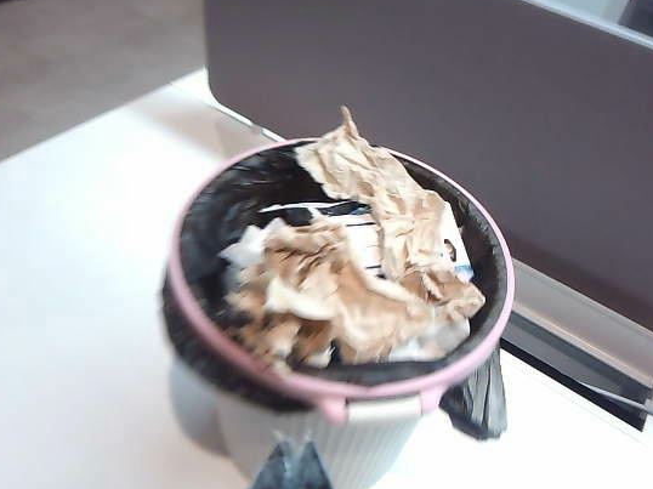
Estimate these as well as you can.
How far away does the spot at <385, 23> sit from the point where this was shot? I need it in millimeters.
661 millimeters
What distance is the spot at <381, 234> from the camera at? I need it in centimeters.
41.2 centimeters
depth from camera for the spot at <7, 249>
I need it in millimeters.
704 millimeters
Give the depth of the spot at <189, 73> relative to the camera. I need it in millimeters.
2444 millimeters
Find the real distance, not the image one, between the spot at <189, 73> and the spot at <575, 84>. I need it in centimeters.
214.4 centimeters
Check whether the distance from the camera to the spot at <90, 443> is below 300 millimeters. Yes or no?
no
